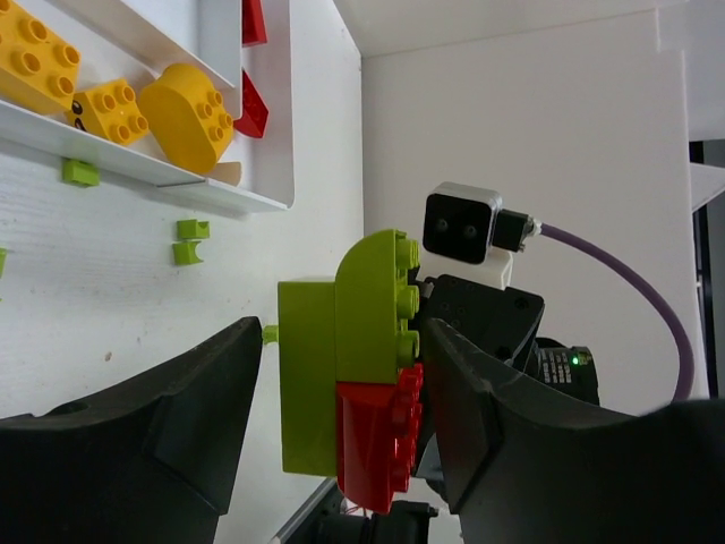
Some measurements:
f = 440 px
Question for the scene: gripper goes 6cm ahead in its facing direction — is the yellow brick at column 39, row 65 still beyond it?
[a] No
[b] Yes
b
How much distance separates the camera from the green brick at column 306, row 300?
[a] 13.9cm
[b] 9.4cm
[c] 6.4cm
a
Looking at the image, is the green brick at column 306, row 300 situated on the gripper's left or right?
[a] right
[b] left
b
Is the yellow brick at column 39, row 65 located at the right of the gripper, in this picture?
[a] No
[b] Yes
a
